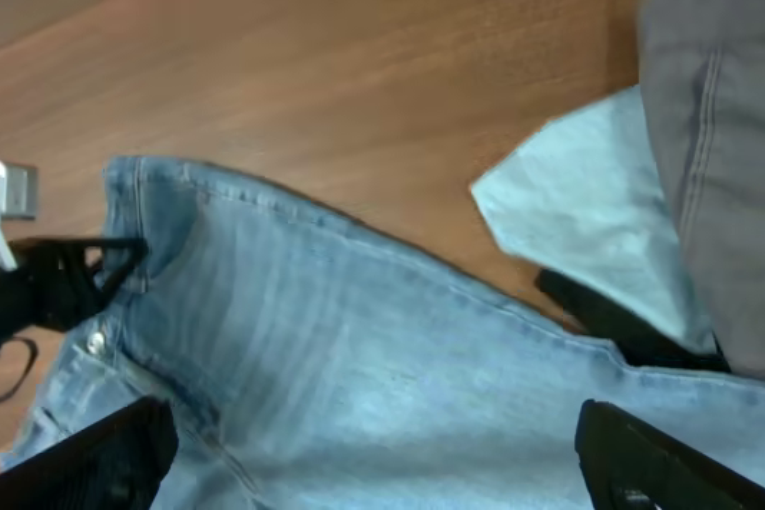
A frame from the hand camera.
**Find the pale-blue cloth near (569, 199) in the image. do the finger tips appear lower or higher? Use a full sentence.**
The finger tips are lower in the image.

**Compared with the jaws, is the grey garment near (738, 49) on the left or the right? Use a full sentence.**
To center on the grey garment near (738, 49), the arm must translate right.

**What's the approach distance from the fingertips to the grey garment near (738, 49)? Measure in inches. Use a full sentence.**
The gripper's remaining advance to be level with the grey garment near (738, 49) is 8.5 inches.

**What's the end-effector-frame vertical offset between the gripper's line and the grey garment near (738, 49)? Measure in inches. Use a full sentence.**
Aligning the fingers with the grey garment near (738, 49), as seen in the wrist camera, takes a vertical move of 2.6 inches up.

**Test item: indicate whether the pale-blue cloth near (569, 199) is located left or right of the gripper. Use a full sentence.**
From the hand's current position, the pale-blue cloth near (569, 199) is to the right.

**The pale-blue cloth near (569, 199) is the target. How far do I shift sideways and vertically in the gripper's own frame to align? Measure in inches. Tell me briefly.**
The gripper should go 5.1 inches right and 1.1 inches down.

